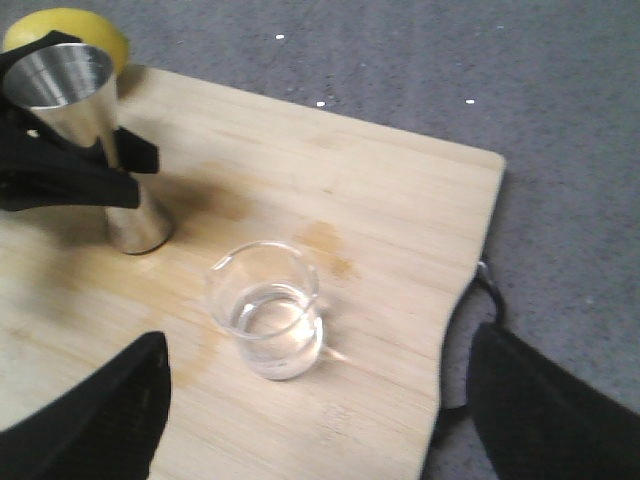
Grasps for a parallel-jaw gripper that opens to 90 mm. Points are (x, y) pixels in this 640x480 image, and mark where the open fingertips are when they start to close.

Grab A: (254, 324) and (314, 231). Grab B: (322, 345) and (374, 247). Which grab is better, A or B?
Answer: A

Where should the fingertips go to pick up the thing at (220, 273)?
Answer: [[203, 315], [332, 268]]

